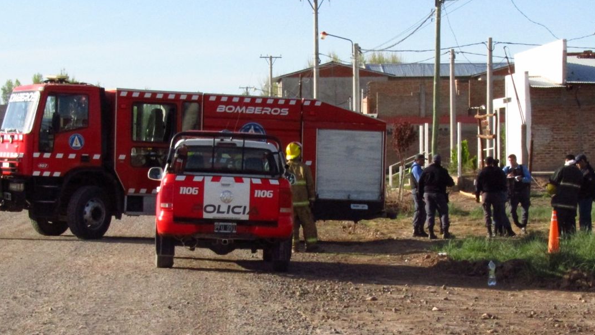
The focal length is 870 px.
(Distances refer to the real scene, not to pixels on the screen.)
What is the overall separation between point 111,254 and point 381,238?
20.0ft

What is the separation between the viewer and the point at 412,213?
75.9 feet

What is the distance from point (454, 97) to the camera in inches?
1513

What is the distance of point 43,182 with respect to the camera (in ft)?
54.8

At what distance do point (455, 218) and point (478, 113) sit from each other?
22698 millimetres

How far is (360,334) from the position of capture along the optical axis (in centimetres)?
816

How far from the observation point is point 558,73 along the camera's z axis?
30.5m

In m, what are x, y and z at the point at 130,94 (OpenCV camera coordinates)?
(-3.30, -1.44, 17.11)

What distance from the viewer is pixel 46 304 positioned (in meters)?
9.38

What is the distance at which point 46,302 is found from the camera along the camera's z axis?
31.2 feet

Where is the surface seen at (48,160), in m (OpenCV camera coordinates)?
(-4.77, -0.13, 16.61)

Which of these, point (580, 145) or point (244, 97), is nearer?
point (244, 97)

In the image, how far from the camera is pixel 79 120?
16911mm

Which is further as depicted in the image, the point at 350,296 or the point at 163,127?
the point at 163,127

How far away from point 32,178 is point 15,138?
85 cm

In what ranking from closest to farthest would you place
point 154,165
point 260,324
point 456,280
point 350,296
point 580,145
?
point 260,324 < point 350,296 < point 456,280 < point 154,165 < point 580,145

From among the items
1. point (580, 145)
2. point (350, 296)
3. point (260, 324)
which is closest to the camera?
point (260, 324)

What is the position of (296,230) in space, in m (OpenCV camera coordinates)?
(-0.02, 1.13, 15.62)

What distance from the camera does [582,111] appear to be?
3134 cm

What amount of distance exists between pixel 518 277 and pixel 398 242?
5231 millimetres

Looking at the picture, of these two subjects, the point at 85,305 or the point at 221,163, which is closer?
the point at 85,305

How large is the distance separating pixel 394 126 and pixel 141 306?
32.1 meters

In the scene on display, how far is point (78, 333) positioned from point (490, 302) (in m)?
4.88
